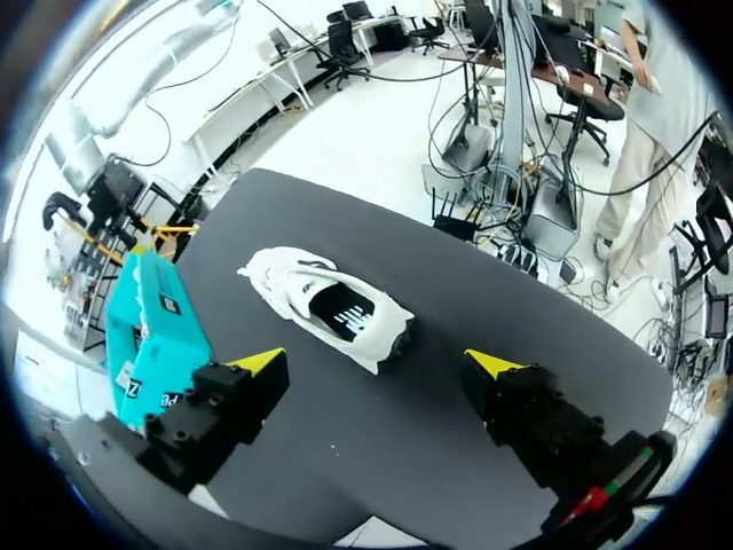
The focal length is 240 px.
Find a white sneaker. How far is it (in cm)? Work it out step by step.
Position in the image: (339, 308)
Endpoints: (308, 330), (343, 274)
Span in the image = √((343 - 308)² + (330 - 274)²) = 66 px
True span ≈ 7.7 cm
Depth = focal length · true span / span in the image = 240 · 7.7 / 66 = 28.0 cm
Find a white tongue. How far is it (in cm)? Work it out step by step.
Position in the image: (304, 287)
Endpoints: (292, 305), (317, 275)
Span in the image = √((317 - 292)² + (305 - 275)²) = 39 px
True span ≈ 4.5 cm
Depth = focal length · true span / span in the image = 240 · 4.5 / 39 = 27.7 cm
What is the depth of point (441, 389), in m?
0.26
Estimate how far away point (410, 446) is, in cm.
23.8
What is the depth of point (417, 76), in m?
2.25
